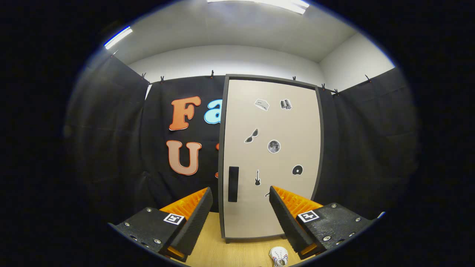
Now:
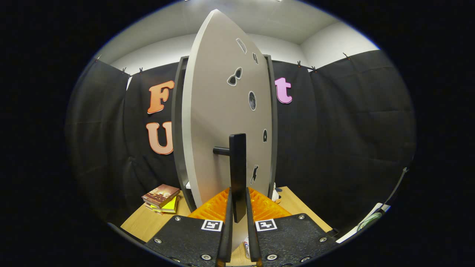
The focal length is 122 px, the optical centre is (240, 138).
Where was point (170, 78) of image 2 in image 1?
[196, 94]
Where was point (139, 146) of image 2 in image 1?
[156, 162]
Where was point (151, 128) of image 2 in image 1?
[172, 146]
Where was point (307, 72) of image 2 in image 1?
[330, 95]
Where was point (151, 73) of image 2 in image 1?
[174, 85]
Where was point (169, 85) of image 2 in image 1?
[194, 101]
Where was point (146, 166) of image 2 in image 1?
[163, 184]
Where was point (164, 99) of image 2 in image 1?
[189, 116]
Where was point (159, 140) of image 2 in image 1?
[180, 160]
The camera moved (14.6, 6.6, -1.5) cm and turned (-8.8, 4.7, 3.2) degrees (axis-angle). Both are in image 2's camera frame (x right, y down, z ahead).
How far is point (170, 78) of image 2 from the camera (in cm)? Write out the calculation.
In image 1: (196, 94)
Lens distortion: too large to triangulate
Estimated depth ≈ 79.9 cm
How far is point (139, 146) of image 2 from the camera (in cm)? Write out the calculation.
In image 1: (156, 162)
Lens distortion: too large to triangulate
Estimated depth ≈ 78.7 cm
